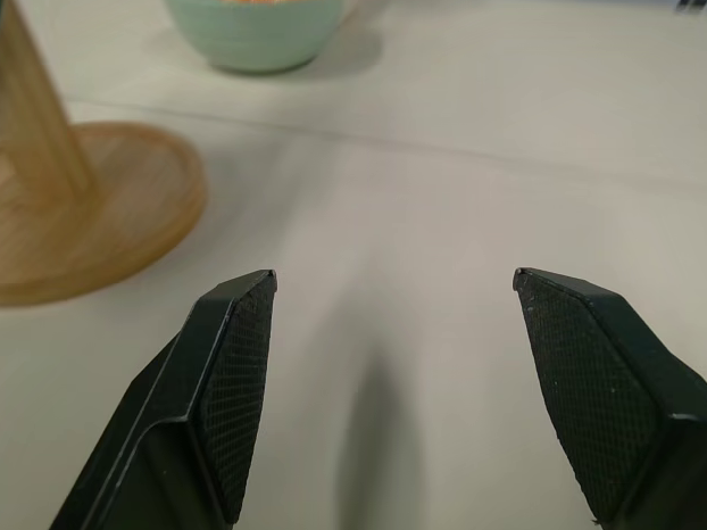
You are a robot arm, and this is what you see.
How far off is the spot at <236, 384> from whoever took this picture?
Roughly 2.8 inches.
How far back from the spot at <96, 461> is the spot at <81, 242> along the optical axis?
Roughly 5.6 inches.
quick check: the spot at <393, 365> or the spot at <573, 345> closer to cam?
The spot at <573, 345>.
